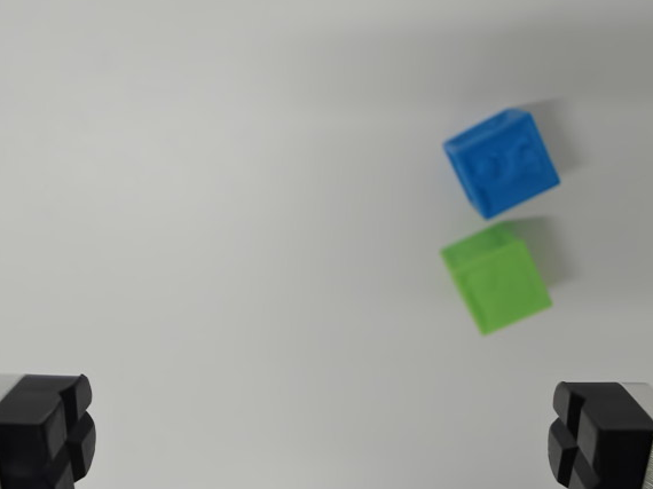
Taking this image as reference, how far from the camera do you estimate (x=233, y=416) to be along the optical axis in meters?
0.499

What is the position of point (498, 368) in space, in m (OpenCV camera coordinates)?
(0.141, 0.101, 0.476)

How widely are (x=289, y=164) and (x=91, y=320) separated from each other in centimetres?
21.0

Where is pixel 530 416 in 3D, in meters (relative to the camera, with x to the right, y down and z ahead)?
(0.171, 0.143, 0.485)

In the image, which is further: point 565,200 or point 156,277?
point 156,277

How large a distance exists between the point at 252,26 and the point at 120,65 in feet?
0.335

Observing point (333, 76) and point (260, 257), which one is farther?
point (260, 257)

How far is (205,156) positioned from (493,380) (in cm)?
29.4

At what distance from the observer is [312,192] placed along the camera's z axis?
1.469ft

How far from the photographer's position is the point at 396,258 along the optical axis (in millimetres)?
457

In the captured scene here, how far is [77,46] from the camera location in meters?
0.429

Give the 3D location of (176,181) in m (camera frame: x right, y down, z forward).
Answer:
(-0.116, -0.049, 0.451)

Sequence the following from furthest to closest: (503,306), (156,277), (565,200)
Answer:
(156,277) > (565,200) > (503,306)

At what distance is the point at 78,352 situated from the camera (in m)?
0.491

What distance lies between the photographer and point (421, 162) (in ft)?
1.436

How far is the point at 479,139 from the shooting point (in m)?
0.387

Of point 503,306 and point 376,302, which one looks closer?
point 503,306

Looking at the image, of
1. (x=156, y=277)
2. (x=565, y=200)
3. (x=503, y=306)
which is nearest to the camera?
(x=503, y=306)

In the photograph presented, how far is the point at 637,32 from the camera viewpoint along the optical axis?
0.407 metres

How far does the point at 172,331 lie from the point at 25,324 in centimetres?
12.2

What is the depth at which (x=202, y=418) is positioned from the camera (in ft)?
1.642

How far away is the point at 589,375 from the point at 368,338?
0.182 m

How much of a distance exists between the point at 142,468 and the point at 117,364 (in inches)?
3.94
